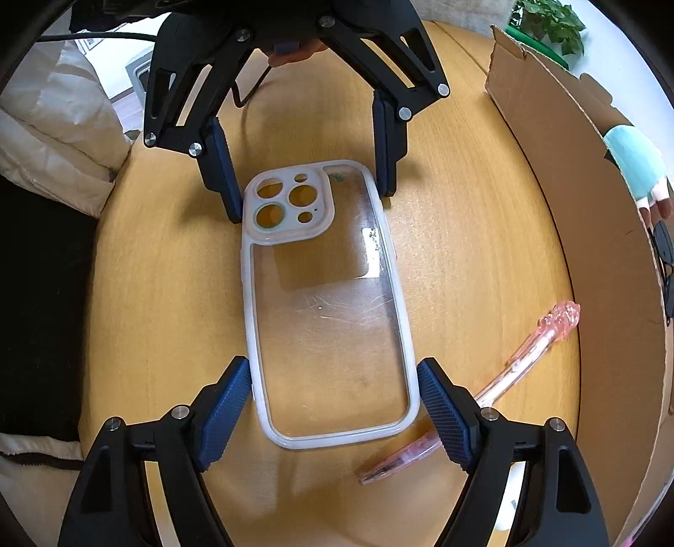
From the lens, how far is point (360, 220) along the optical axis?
0.540ft

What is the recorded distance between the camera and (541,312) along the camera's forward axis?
0.145 m

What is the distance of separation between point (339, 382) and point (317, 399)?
16 mm

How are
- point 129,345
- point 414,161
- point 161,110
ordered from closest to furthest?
point 161,110, point 129,345, point 414,161

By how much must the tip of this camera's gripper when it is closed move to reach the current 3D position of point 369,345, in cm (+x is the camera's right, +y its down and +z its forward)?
(2.0, -0.4, 1.6)

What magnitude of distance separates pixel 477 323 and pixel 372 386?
0.255 ft

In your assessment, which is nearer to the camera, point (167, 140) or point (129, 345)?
point (167, 140)

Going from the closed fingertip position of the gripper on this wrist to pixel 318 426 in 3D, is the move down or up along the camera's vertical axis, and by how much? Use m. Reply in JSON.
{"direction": "down", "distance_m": 0.041}

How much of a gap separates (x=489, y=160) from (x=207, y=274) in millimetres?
250

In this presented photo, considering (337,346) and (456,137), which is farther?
(456,137)

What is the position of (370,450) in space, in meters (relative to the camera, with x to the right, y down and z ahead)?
(0.021, 0.092, 0.125)

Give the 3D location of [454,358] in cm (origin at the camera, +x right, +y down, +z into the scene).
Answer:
(7.4, 4.2, 14.0)

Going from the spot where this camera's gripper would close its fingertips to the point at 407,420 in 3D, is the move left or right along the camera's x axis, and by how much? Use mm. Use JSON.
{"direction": "right", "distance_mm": 41}

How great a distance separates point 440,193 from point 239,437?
214 mm

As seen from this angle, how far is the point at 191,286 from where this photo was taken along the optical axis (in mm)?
155

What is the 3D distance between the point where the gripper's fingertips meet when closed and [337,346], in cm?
1.7

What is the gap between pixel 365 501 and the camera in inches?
4.58

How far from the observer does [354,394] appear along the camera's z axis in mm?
136

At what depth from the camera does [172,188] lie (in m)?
0.178

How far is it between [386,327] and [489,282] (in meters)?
0.080

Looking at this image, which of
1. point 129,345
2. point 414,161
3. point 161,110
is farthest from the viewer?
point 414,161

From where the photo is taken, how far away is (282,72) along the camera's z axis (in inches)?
8.83

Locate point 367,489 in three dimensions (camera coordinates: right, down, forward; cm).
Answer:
(2.0, 11.9, 11.9)

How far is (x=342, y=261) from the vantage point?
0.159 meters

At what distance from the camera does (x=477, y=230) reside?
163 millimetres

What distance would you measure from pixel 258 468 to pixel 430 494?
109 millimetres
